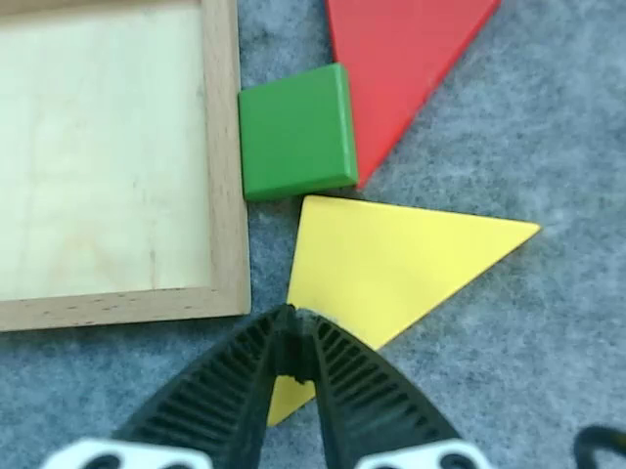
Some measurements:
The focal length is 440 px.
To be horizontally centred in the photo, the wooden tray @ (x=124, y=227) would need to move right.
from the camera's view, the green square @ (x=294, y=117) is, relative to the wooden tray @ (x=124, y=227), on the right.
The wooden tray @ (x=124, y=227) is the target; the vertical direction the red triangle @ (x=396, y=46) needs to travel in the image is down.
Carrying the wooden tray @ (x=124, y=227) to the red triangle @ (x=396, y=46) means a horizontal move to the right in the frame.
